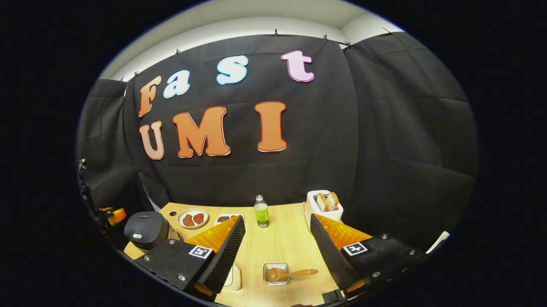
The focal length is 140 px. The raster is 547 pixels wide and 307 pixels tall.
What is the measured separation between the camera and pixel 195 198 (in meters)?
0.836

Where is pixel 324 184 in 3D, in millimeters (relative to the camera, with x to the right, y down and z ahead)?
(338, 212, 869)

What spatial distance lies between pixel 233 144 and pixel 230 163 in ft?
0.440

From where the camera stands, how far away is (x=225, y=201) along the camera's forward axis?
0.854 metres

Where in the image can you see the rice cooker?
(145, 228)

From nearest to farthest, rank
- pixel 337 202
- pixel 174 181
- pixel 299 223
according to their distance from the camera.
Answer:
pixel 337 202 < pixel 299 223 < pixel 174 181

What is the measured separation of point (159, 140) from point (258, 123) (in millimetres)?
729

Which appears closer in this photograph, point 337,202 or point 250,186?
point 337,202

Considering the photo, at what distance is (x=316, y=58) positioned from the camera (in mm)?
645

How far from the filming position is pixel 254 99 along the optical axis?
2.305 ft

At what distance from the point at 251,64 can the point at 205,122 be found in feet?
1.624

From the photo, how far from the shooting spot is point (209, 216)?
682 mm

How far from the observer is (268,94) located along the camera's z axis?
701mm

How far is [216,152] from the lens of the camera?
0.766 metres

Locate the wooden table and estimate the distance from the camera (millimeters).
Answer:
[282, 243], 472 millimeters

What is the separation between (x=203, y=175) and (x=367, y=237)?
2.973ft

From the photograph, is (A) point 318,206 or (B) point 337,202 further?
(A) point 318,206

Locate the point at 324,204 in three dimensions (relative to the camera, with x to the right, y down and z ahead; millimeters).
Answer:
(193, 209, 475)

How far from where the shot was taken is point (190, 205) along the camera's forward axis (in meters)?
0.806
